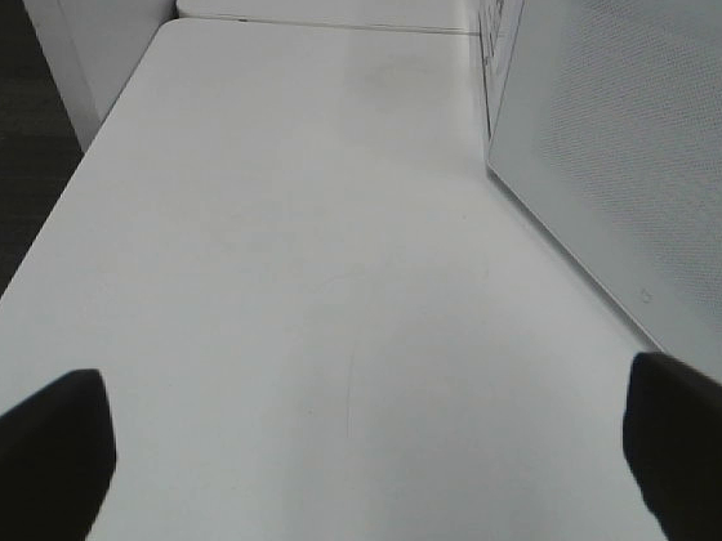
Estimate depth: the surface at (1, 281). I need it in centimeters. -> About 132.4 centimeters.
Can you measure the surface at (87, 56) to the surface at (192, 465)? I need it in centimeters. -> About 36.3 centimeters.
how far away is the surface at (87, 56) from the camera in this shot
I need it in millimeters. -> About 535 millimeters.
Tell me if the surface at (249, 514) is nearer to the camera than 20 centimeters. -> Nope.
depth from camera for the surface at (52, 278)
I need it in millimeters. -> About 458 millimeters.
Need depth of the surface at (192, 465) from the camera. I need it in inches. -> About 14.6 inches.
